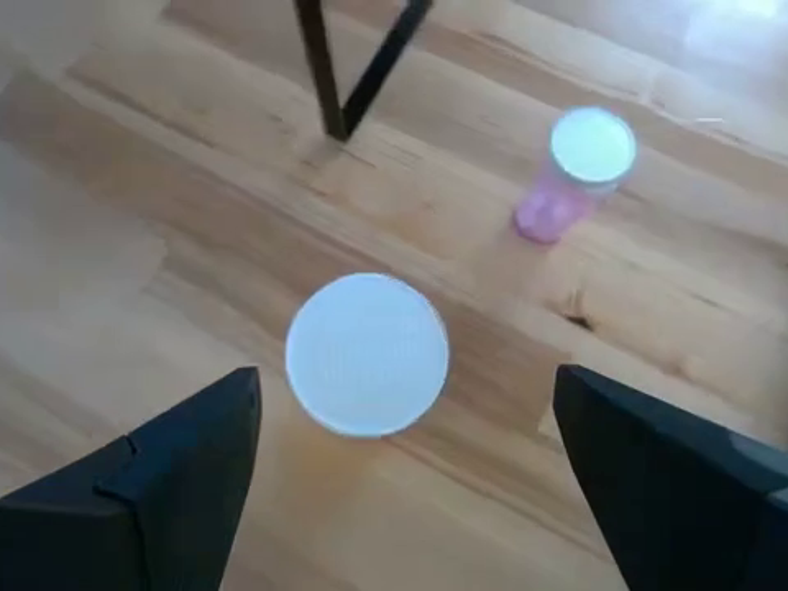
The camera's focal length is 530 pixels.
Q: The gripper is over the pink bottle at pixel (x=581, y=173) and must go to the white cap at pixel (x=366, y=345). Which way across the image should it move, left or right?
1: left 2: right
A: 1
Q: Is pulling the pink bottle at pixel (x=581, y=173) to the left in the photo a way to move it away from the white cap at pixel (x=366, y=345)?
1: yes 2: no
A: 2
